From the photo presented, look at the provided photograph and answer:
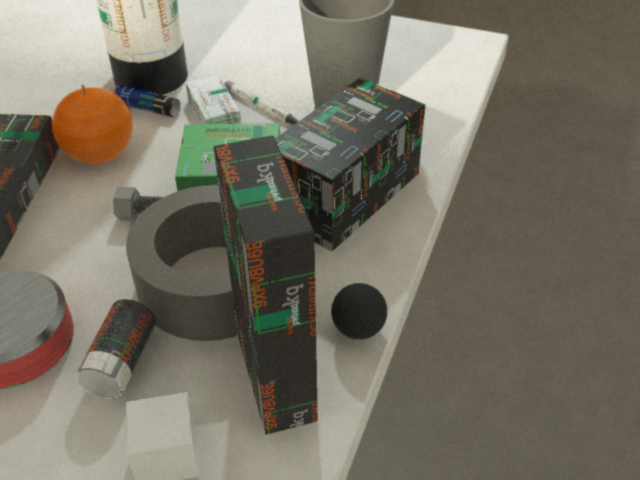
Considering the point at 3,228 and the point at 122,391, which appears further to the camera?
the point at 3,228

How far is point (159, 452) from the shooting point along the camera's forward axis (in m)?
0.45

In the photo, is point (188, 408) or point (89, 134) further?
point (89, 134)

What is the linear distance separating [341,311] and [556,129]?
1770 mm

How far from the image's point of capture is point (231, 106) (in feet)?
2.40

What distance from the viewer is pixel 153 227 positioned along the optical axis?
57.2 centimetres

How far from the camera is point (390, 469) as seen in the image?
1.41m

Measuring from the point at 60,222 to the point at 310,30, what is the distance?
270 mm

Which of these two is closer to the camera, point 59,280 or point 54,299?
point 54,299

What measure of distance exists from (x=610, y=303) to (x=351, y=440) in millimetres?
1336

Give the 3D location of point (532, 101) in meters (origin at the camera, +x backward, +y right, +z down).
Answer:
(-2.245, 0.613, -0.399)

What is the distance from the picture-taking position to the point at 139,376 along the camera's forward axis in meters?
0.53

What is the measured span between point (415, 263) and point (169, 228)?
192 mm

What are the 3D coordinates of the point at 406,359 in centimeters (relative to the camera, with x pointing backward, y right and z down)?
(-158.3, 17.6, 24.3)

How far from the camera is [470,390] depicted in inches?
60.15

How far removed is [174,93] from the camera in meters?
0.79

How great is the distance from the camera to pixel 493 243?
1.82m
